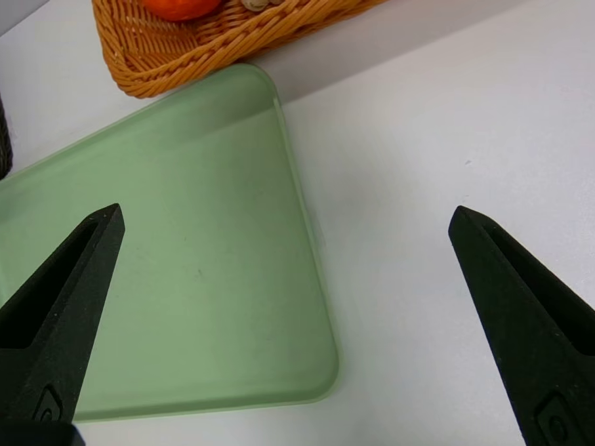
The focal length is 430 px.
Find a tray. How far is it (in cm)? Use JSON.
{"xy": [216, 342], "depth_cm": 36.3}
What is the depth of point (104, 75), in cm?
41.6
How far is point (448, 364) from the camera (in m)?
0.285
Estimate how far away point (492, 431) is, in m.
0.274
